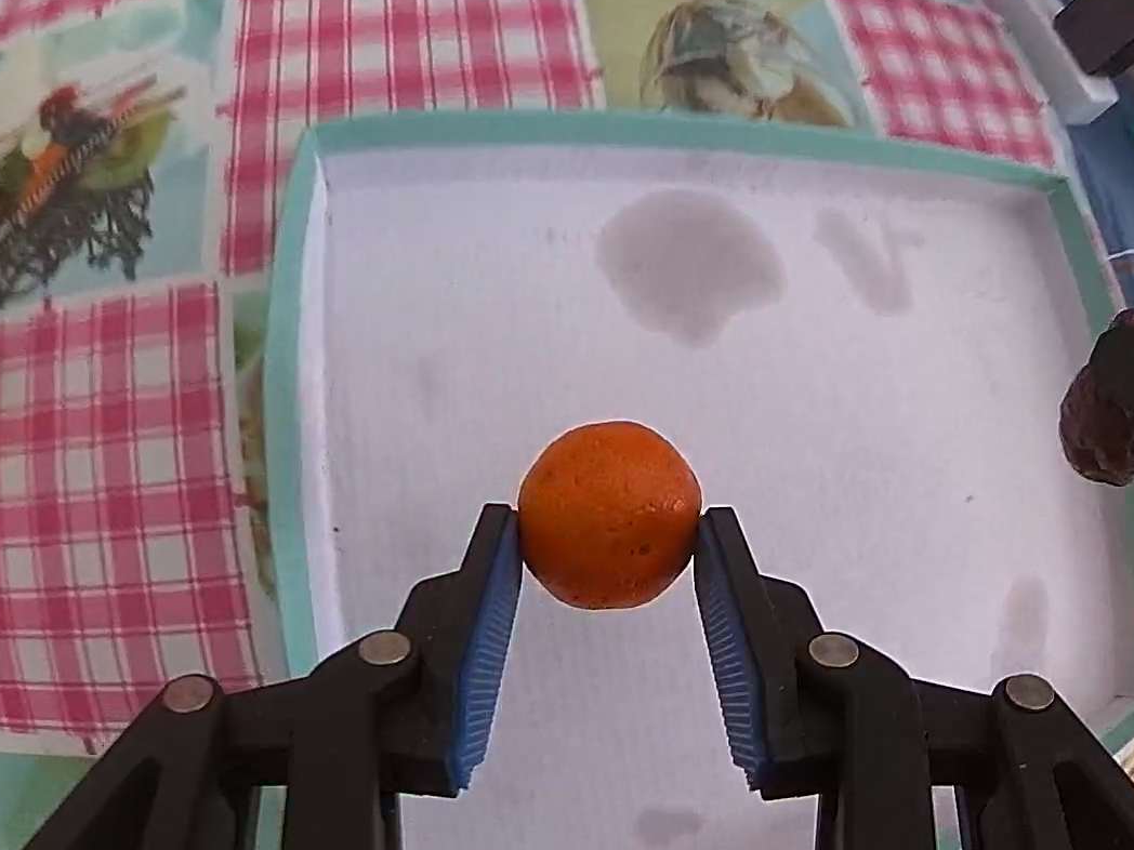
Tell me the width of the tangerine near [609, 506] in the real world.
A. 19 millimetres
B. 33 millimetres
B

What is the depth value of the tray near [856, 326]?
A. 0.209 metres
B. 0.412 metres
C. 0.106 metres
A

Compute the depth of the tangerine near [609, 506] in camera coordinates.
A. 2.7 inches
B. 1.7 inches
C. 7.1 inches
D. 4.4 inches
D

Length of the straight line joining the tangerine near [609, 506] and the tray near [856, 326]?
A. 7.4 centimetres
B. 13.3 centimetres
B

